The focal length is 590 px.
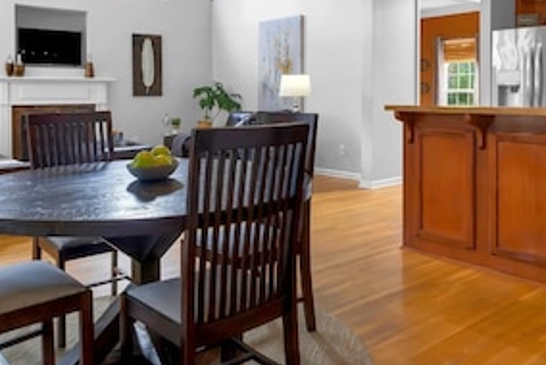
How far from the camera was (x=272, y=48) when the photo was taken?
7.83m

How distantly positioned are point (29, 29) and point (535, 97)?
234 inches

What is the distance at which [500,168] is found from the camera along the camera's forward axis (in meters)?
3.37

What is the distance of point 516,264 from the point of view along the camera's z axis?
3345 mm

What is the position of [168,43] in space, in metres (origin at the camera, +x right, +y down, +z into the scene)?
(-1.52, -2.05, 8.42)

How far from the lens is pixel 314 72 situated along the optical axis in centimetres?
735

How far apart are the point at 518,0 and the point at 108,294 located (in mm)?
4698

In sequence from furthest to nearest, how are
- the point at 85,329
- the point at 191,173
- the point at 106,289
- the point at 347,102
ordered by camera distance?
the point at 347,102, the point at 106,289, the point at 85,329, the point at 191,173

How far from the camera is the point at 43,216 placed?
1.65 m

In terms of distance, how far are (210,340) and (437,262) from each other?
7.54ft

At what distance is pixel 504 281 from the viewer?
3303mm

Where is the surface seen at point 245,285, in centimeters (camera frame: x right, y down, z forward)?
(-8, 29, 176)

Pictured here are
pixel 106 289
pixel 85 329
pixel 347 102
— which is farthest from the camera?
pixel 347 102

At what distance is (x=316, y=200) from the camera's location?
575cm

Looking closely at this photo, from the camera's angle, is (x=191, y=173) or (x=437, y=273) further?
(x=437, y=273)

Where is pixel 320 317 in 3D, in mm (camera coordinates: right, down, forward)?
(224, 615, 2822)

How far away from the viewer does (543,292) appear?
3.12m

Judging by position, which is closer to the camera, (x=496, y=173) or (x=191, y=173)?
(x=191, y=173)

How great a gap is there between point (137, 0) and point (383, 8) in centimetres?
361

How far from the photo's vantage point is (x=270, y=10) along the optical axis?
7.85m

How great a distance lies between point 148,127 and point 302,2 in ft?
9.29

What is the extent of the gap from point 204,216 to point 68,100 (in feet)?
21.2
